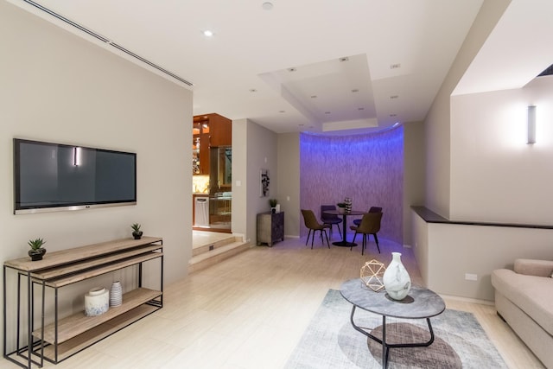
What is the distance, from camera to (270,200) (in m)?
7.08

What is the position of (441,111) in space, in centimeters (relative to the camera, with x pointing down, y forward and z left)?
(-114, 398, -256)

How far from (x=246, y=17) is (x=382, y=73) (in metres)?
2.07

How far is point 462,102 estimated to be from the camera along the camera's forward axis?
11.2ft

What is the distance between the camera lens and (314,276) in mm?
4195

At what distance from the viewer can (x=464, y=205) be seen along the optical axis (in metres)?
3.41

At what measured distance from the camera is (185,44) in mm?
2840

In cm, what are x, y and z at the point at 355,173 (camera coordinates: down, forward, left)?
(-34, 775, -238)

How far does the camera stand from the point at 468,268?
3.23 metres

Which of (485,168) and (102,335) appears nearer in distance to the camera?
(102,335)

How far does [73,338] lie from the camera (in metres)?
2.44

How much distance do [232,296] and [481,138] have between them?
3.83 meters

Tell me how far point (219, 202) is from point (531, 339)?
595 centimetres

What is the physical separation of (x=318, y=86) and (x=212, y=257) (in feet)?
12.1

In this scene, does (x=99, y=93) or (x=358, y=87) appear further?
(x=358, y=87)

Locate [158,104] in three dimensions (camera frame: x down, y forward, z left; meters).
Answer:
(-1.12, 3.60, 1.65)

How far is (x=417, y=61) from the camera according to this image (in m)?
3.23

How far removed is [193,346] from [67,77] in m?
2.89

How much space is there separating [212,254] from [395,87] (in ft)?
14.0

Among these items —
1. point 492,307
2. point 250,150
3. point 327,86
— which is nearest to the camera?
point 492,307

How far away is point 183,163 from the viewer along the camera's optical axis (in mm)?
4059

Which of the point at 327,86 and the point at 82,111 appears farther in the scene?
the point at 327,86

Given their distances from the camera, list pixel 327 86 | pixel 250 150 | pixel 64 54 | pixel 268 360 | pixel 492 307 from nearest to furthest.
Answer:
pixel 268 360 → pixel 64 54 → pixel 492 307 → pixel 327 86 → pixel 250 150
